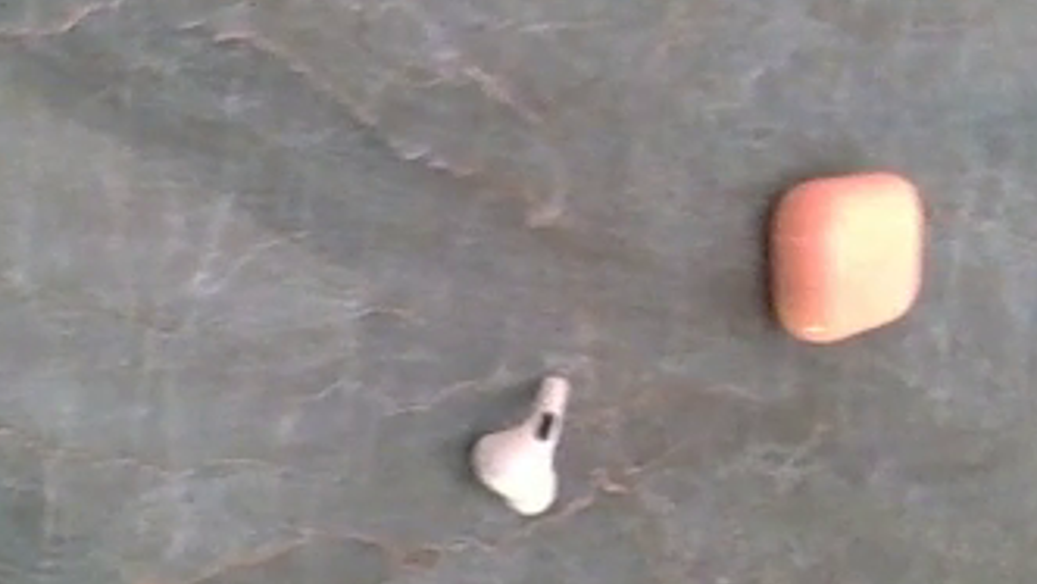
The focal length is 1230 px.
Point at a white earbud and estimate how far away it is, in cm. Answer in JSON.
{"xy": [523, 448], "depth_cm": 25.5}
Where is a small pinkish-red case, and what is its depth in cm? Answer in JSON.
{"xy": [848, 257], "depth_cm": 32.8}
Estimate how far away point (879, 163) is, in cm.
37.8
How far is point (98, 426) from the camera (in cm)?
20.3
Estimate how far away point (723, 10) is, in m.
0.32
